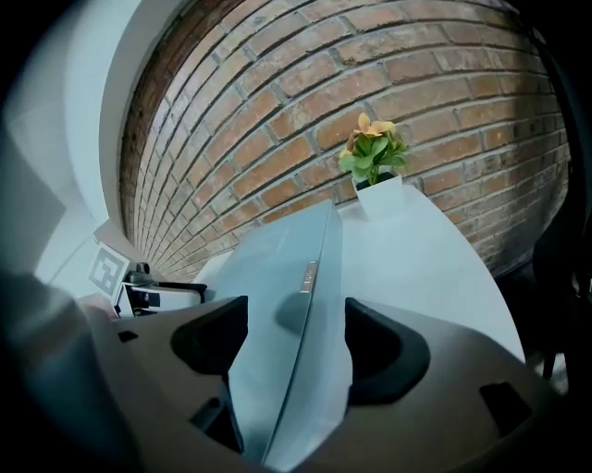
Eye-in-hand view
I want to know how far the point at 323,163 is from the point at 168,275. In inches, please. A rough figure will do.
Approximately 73 in.
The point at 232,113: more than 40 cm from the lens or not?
nope
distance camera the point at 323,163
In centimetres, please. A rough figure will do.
It's 26 cm away.
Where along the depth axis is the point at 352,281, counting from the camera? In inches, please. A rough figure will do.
7 in or so.
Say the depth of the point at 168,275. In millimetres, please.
Its depth is about 1195 mm.
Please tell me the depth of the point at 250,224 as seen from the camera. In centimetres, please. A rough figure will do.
Somewhere near 42 cm.
